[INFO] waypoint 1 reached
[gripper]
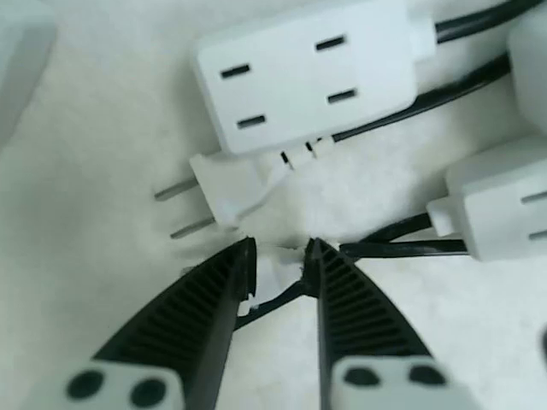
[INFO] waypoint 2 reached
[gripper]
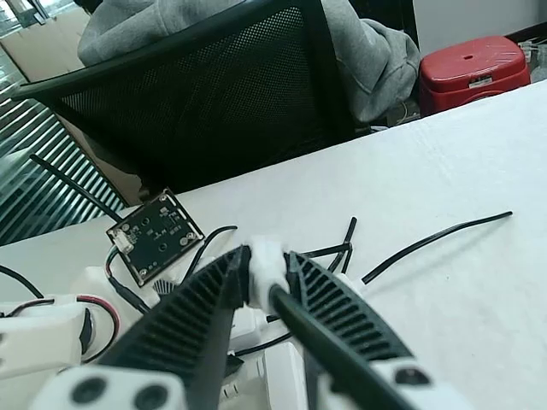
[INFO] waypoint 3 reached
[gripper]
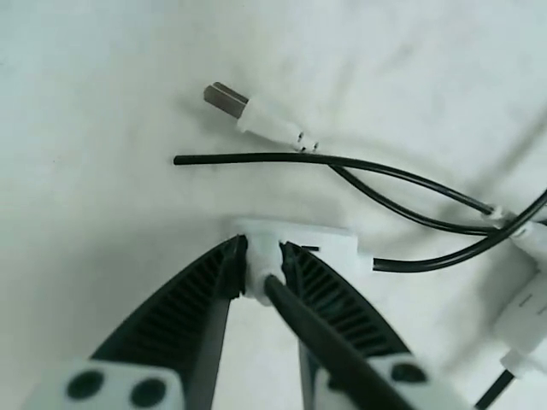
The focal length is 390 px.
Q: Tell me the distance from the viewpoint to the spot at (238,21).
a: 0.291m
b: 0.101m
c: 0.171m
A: c: 0.171m
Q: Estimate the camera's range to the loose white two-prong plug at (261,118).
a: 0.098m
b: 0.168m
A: b: 0.168m
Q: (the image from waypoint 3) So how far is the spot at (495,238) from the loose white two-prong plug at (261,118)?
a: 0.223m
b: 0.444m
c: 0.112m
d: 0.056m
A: c: 0.112m
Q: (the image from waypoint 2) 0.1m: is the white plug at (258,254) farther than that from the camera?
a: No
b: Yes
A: b: Yes
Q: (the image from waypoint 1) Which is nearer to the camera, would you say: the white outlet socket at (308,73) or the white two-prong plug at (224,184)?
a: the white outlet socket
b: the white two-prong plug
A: a: the white outlet socket
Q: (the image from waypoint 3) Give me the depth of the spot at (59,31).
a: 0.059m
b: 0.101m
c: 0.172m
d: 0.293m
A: c: 0.172m
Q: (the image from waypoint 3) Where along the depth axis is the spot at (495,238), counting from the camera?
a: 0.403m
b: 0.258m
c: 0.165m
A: c: 0.165m
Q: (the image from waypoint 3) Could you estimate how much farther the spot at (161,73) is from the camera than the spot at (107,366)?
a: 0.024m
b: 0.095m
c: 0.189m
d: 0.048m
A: b: 0.095m
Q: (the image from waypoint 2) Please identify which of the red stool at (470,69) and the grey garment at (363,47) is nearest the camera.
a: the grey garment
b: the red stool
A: a: the grey garment
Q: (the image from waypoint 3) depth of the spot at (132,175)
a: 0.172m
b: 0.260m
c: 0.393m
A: a: 0.172m
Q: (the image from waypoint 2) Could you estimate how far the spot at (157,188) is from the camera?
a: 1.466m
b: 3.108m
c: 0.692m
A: c: 0.692m
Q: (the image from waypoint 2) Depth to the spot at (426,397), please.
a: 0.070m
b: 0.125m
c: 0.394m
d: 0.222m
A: a: 0.070m
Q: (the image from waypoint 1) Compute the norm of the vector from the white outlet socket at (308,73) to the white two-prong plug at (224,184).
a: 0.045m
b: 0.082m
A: a: 0.045m
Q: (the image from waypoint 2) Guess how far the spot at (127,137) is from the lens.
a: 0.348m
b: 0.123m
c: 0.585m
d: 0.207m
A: c: 0.585m
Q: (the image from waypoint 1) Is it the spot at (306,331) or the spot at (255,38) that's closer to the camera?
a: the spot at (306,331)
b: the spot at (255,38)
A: b: the spot at (255,38)
